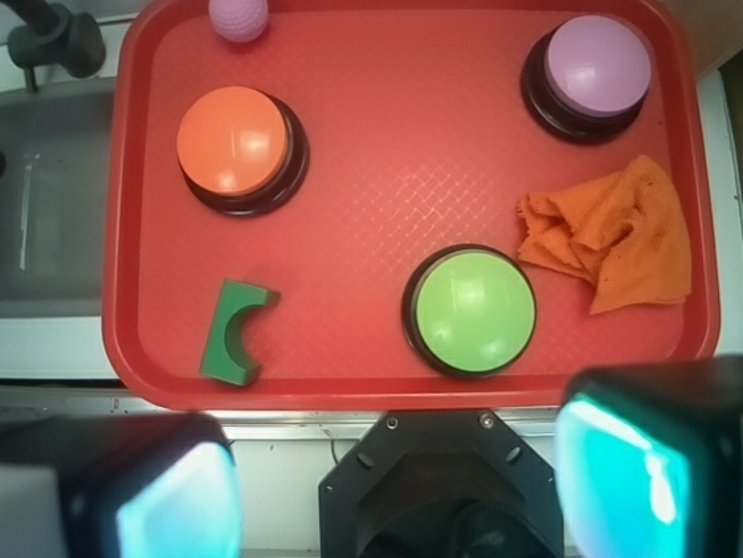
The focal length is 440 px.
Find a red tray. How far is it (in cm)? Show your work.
Position in the image: (395, 68)
Edges: (110, 192), (707, 192)
Size in pixels = 707 - 110 = 597 px
True size ~ 40.0 cm
Distance from the camera = focal length * true size / size in pixels = 440 * 40.0 / 597 = 29.5 cm
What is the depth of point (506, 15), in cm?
30.6
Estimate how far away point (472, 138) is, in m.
0.299
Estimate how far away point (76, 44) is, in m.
0.275
